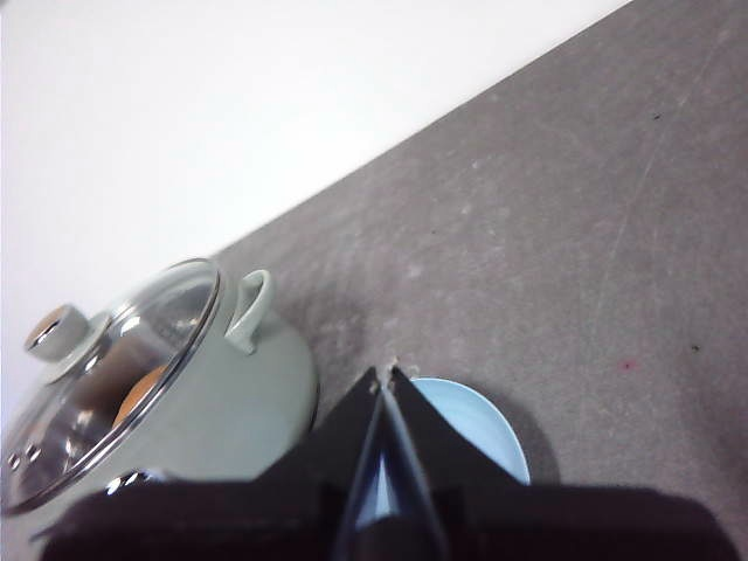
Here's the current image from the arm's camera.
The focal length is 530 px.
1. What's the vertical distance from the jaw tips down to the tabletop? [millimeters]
187 millimetres
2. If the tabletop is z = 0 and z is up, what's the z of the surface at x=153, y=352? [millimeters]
92 millimetres
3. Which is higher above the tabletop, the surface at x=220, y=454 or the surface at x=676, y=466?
The surface at x=220, y=454
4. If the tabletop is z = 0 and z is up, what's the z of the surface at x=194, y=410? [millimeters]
110 millimetres
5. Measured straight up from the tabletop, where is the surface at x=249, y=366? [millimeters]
91 millimetres
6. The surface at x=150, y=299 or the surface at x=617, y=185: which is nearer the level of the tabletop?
The surface at x=617, y=185
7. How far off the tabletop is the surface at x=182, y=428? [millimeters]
109 millimetres
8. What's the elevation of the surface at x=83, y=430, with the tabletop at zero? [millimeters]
95 millimetres
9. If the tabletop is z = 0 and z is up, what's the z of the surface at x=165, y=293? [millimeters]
130 millimetres
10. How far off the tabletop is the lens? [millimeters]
270 millimetres
